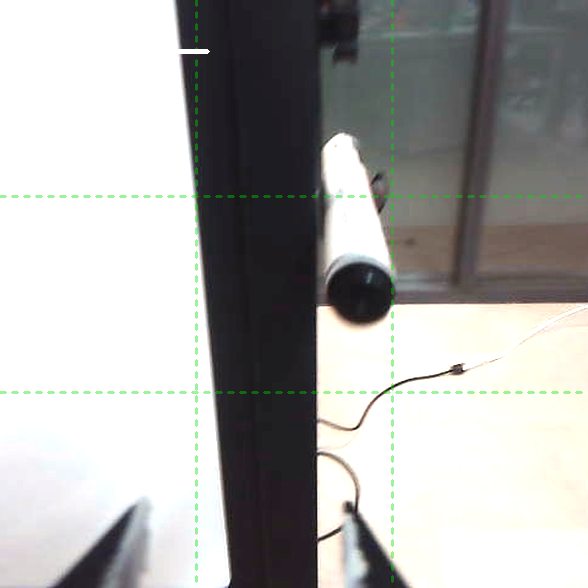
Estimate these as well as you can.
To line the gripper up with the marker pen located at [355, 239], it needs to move 0.021 metres right.
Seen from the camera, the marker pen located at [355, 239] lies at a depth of 0.130 metres.
